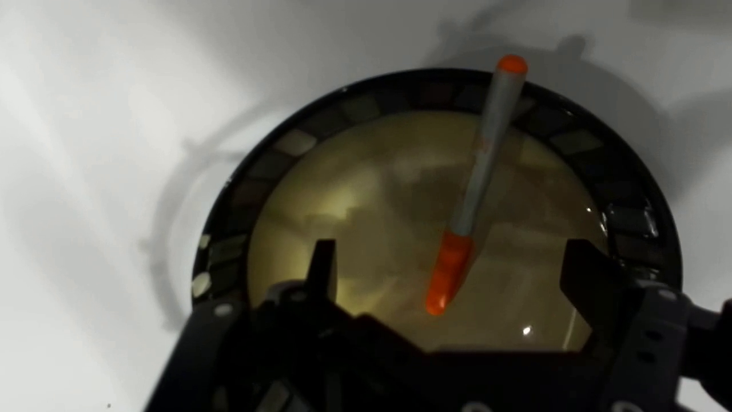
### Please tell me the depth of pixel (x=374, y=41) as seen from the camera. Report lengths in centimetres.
19.1 centimeters.

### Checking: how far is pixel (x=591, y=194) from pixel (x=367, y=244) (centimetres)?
10.4 centimeters.

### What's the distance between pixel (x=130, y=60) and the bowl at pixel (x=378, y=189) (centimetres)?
12.8 centimeters.

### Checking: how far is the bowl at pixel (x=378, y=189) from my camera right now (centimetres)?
19.7 centimeters.

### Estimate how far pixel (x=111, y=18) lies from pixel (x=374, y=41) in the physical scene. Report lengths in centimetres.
11.7 centimeters.

